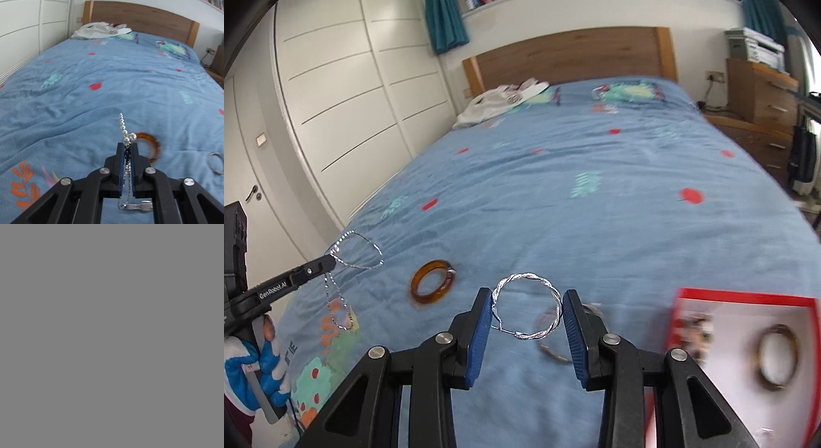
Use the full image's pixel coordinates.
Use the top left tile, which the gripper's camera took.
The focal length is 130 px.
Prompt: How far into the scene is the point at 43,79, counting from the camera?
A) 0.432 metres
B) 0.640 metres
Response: A

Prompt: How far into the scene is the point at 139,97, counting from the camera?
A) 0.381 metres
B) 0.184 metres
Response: A

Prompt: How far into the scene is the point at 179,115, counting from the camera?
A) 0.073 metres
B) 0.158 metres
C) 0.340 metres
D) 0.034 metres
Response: C

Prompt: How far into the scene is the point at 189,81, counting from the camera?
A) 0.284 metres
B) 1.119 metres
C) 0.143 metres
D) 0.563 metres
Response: D

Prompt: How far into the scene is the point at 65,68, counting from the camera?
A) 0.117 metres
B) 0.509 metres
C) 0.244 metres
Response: B

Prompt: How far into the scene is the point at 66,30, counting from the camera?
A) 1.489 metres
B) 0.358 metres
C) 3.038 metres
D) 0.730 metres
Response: A

